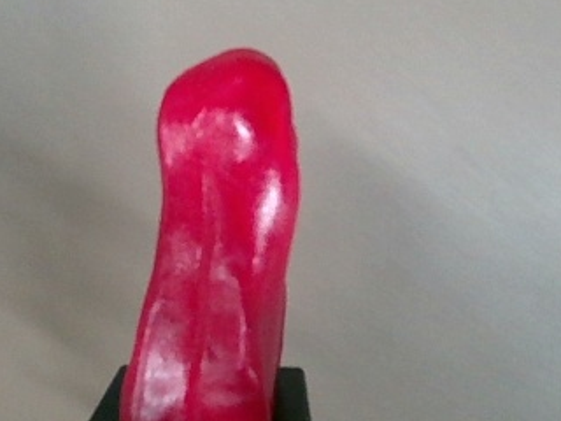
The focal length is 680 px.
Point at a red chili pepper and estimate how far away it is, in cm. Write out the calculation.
Pixel: (197, 397)
Edge pixels: (142, 315), (283, 328)
Apparent size = √((283 − 142)² + (328 − 315)²) = 142 px
Physical size ≈ 2.6 cm
Distance from the camera = focal length × physical size / apparent size = 680 × 2.6 / 142 = 12.5 cm
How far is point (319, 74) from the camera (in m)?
0.254
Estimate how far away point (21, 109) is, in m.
0.253
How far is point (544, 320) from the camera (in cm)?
27.6
